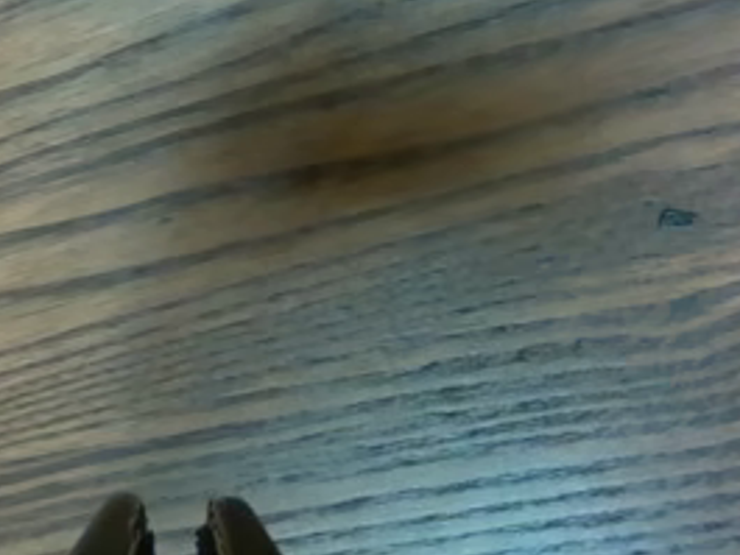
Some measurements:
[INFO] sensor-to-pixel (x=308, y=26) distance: 129 millimetres
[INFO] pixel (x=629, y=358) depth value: 142 millimetres
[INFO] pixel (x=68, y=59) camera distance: 130 millimetres
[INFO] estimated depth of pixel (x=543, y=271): 139 millimetres
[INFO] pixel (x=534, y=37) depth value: 130 millimetres
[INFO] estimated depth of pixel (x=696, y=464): 146 millimetres
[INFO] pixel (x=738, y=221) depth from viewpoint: 137 millimetres
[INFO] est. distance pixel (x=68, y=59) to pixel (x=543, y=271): 77 millimetres
